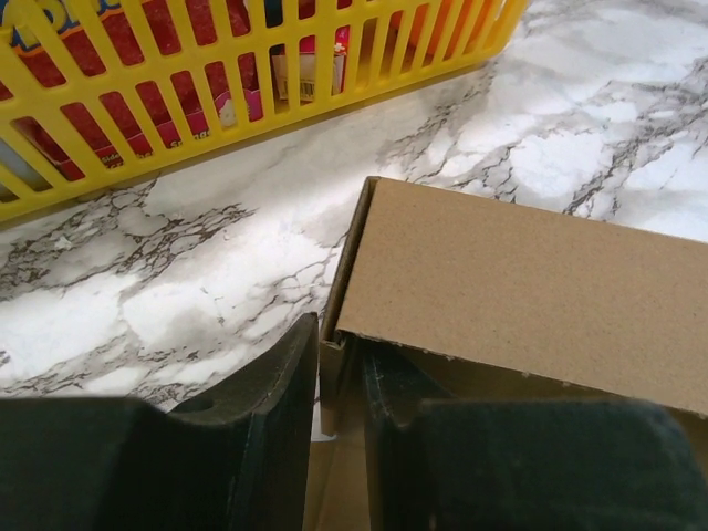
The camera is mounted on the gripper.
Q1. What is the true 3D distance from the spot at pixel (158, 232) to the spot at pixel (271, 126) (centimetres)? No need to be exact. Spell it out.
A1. eight centimetres

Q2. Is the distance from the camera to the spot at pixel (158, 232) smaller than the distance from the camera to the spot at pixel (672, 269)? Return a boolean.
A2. false

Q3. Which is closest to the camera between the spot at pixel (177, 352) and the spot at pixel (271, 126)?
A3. the spot at pixel (177, 352)

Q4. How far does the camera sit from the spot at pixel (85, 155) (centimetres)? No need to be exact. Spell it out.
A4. nineteen centimetres

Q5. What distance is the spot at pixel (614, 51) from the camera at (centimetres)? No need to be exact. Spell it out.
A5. thirty centimetres

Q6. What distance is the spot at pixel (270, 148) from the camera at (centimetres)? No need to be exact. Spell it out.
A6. twenty-four centimetres

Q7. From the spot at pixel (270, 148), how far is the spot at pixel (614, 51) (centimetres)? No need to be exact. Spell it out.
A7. twenty-five centimetres

